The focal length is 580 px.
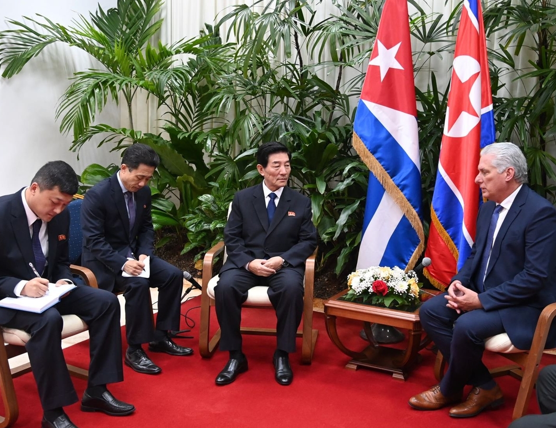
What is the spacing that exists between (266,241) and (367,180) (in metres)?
1.07

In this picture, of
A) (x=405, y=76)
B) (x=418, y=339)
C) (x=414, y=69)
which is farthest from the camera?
(x=414, y=69)

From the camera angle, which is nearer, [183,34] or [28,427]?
[28,427]

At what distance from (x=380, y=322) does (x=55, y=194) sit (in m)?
1.75

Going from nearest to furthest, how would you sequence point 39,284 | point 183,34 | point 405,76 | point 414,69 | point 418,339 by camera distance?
point 39,284, point 418,339, point 405,76, point 414,69, point 183,34

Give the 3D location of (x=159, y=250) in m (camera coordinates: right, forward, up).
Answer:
(-1.14, 5.58, -0.36)

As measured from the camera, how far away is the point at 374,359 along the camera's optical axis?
3.37 meters

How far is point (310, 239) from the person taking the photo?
11.6ft

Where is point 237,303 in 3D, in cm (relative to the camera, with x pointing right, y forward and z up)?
(-22, 322, -50)

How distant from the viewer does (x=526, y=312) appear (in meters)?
2.71

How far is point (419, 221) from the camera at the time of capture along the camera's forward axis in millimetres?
3716

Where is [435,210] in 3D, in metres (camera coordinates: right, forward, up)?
(0.98, 3.65, 0.02)

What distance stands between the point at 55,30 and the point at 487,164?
3954mm

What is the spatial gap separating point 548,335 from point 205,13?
4.22 metres

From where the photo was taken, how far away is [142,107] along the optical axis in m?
5.94

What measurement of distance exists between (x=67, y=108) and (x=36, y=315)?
335 cm

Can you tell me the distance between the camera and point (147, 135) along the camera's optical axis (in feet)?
17.0

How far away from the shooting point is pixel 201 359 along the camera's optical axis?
342 cm

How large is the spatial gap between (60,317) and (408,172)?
2235 millimetres

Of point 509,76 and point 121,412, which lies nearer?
point 121,412

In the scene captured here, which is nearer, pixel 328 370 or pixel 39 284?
pixel 39 284

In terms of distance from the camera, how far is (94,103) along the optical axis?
5.05 metres

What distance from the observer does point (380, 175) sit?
3.73 m
